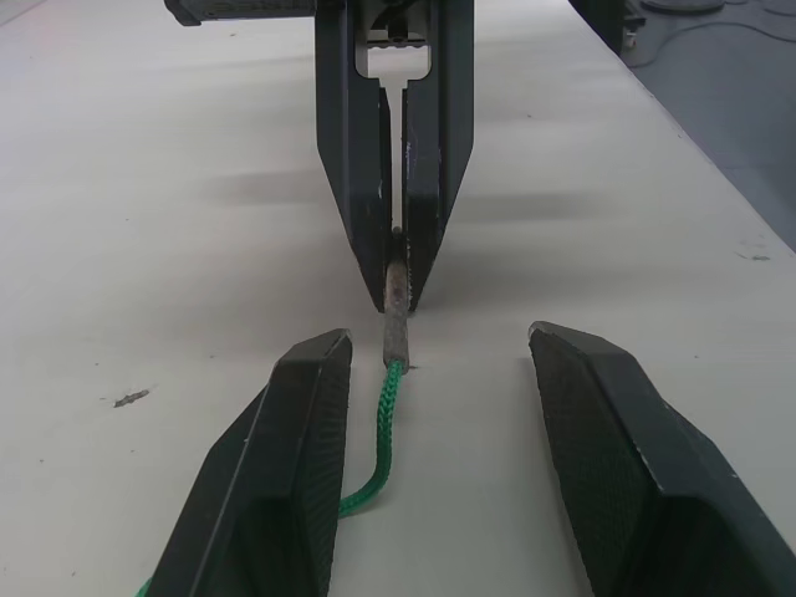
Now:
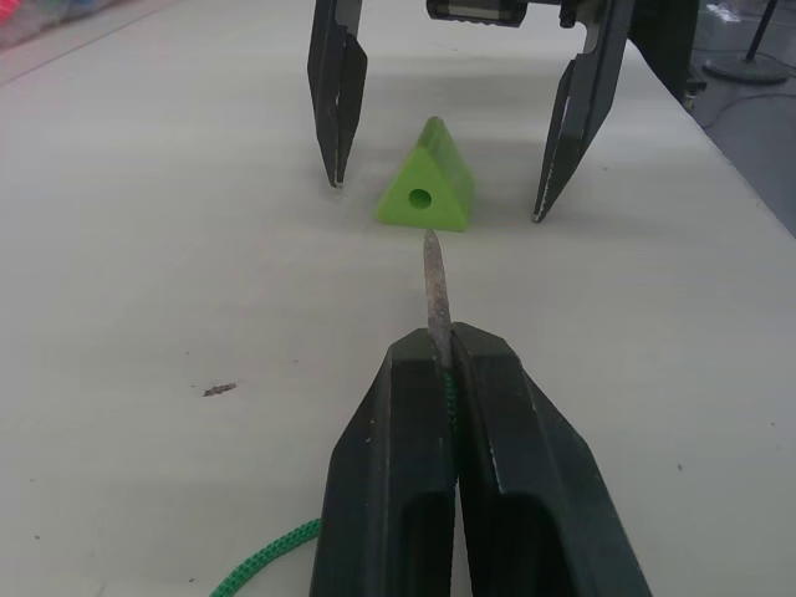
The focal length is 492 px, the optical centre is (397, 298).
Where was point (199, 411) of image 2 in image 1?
[110, 423]
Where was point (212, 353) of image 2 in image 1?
[122, 361]
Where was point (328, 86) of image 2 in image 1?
moved
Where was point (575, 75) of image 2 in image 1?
moved
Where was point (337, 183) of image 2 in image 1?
moved
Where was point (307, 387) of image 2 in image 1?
[221, 383]
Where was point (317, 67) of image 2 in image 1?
moved
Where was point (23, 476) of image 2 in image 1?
out of view
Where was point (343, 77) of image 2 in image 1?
moved
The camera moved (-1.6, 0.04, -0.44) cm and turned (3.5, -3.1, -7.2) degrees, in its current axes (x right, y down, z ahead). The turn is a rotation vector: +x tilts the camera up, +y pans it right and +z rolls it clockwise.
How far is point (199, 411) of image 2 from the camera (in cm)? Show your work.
In image 1: (110, 423)
Lens distortion: small
Without the rotation = (110, 423) rotated by (-3.5, 3.1, 7.2) degrees = (126, 416)
Disparity in x = 126 - 199 = -73 px
Pixels from centre = 126 - 397 = -271 px
Depth = (focal length * move right - pixels from centre * move ahead) / disparity = (492 * (-1.6) - (-271) * (-0.44)) / (-73) = (-787.2 - 119.24) / (-73) = -906.44 / (-73) = 12.4 cm
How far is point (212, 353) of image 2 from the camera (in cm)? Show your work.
In image 1: (122, 361)
Lens distortion: small
Without the rotation = (122, 361) rotated by (-3.5, 3.1, 7.2) degrees = (147, 357)
Disparity in x = 147 - 212 = -65 px
Pixels from centre = 147 - 397 = -250 px
Depth = (focal length * move right - pixels from centre * move ahead) / disparity = (492 * (-1.6) - (-250) * (-0.44)) / (-65) = (-787.2 - 110) / (-65) = -897.2 / (-65) = 13.8 cm
